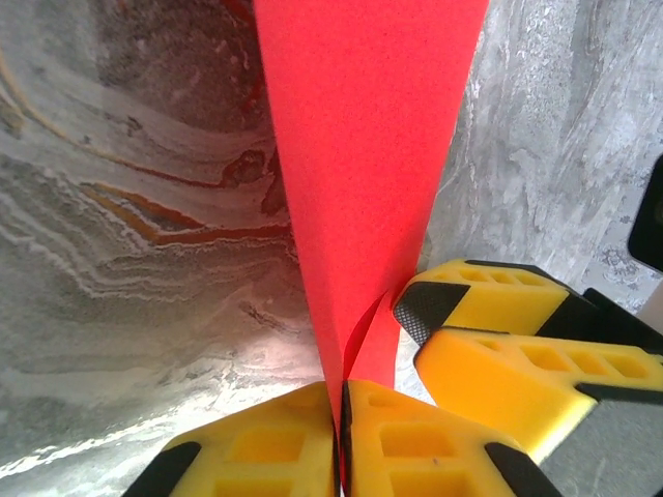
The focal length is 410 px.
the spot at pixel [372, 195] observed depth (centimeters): 10.9
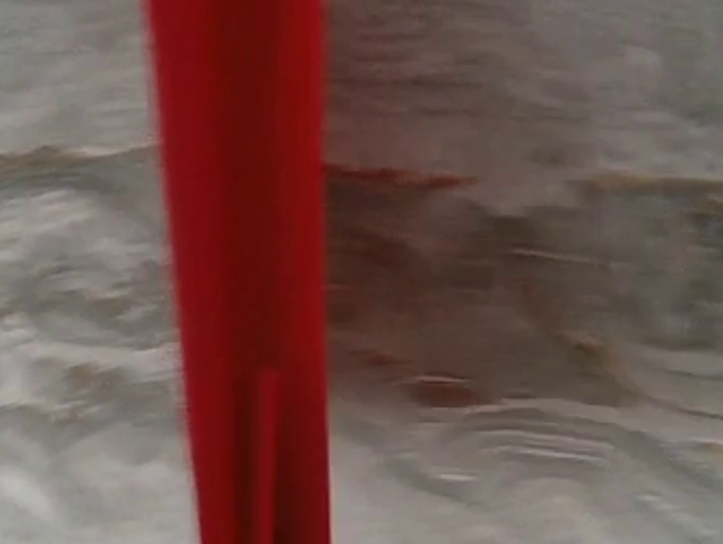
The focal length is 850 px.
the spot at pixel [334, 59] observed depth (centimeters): 15.0
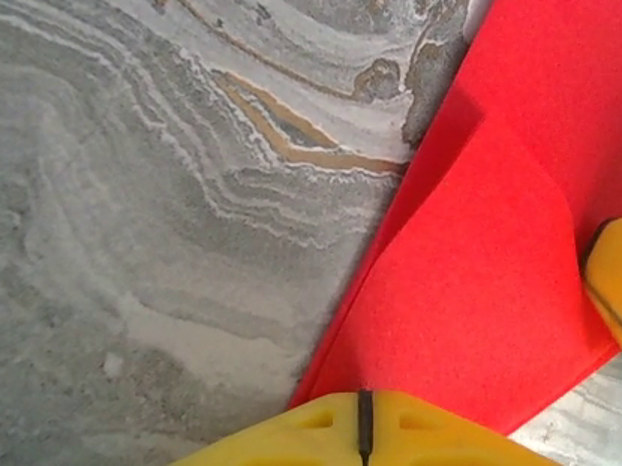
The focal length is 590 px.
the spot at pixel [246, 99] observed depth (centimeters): 8.1
